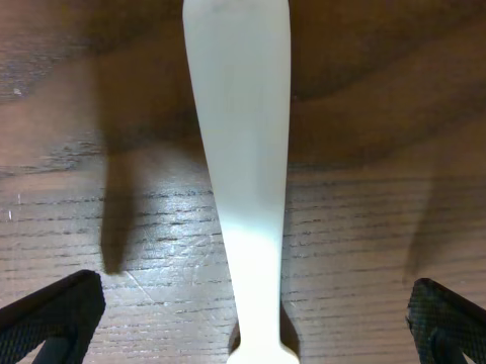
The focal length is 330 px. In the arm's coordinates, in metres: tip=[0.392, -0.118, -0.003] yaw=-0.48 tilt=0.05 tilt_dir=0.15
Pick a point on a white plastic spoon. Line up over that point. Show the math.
White plastic spoon: pixel (237, 29)
Spot straight below the gripper: (251, 286)
Offset right in the picture ≈ -0.003 m
Offset up in the picture ≈ 0.072 m
Picture right, in the arm's axes = (cos(yaw), sin(yaw)) = (cos(-0.48), sin(-0.48)) = (0.887, -0.462)
Picture up, in the arm's axes = (-sin(yaw), cos(yaw)) = (0.462, 0.887)
Move = offset right × picture right + offset up × picture up = -0.003 × (0.887, -0.462) + 0.072 × (0.462, 0.887) = (0.031, 0.065) m
New position = tip + move = (0.392, -0.118) + (0.031, 0.065) = (0.423, -0.053) m
Distance to move = √(0.031² + 0.065²) = 0.072 m
Lined up to begin with (within 0.02 m)? 0.072 ≥ 0.02, so no
